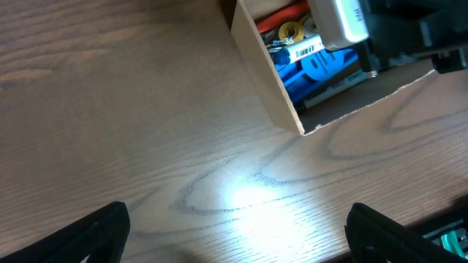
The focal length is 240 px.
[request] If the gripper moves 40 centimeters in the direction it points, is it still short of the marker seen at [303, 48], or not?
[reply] no
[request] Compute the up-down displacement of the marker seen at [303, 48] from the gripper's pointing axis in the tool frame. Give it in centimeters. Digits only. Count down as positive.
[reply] -3.9
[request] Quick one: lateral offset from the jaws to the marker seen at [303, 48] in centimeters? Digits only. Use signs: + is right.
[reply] +7.6
